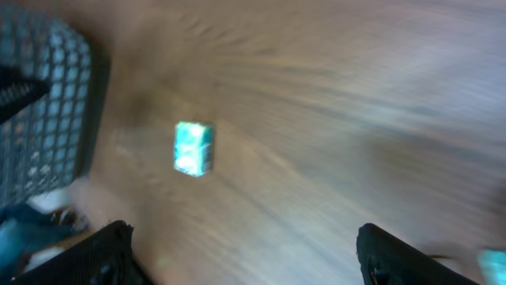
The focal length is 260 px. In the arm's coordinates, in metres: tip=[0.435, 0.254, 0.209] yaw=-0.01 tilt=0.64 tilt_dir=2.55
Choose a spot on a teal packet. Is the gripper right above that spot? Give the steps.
Teal packet: at (194, 133)
Spot straight below the gripper: (358, 158)
Error right in the picture ≈ -0.220 m
Error up in the picture ≈ 0.020 m
Picture right, in the arm's axes = (cos(yaw), sin(yaw)) = (cos(-0.01), sin(-0.01)) = (1.000, -0.010)
Picture up, in the arm's axes = (-sin(yaw), cos(yaw)) = (0.010, 1.000)
Move = error right × picture right + error up × picture up = -0.220 × (1.000, -0.010) + 0.020 × (0.010, 1.000) = (-0.220, 0.022) m
Goal = tip + move = (0.435, 0.254) + (-0.220, 0.022) = (0.215, 0.276) m
Length of the move = √((-0.220)² + 0.022²) = 0.221 m
Lined up (within 0.02 m)? 0.221 ≥ 0.02, so no
